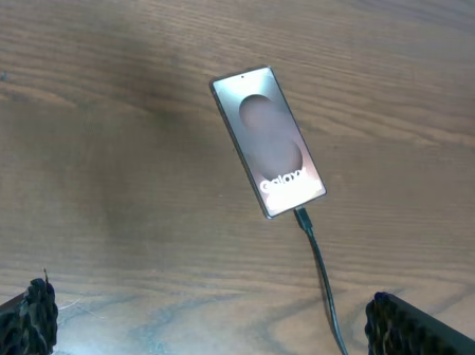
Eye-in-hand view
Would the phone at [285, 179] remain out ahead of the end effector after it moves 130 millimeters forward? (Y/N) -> Y
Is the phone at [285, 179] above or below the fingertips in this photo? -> above
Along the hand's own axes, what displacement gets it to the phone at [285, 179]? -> 71 millimeters to the right, then 80 millimeters down, then 268 millimeters forward
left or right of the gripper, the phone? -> right
